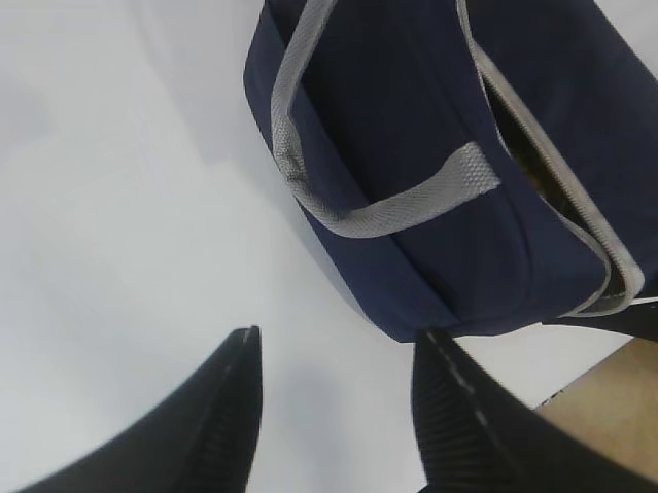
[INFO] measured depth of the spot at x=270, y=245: 0.390 m.
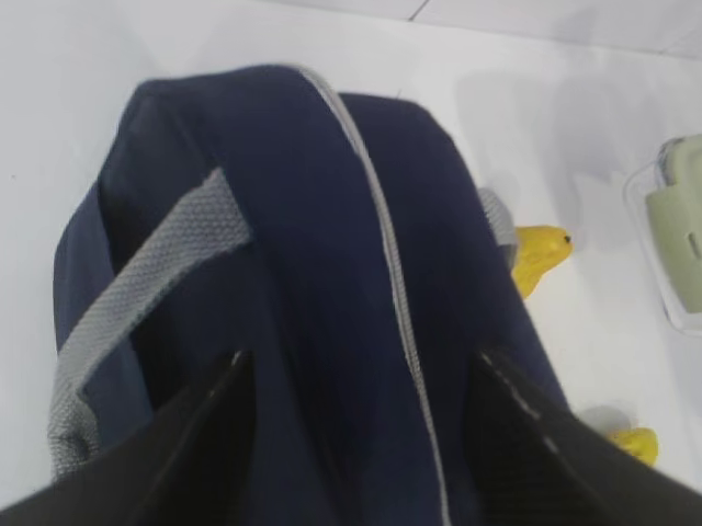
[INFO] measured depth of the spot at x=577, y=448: 0.079 m.
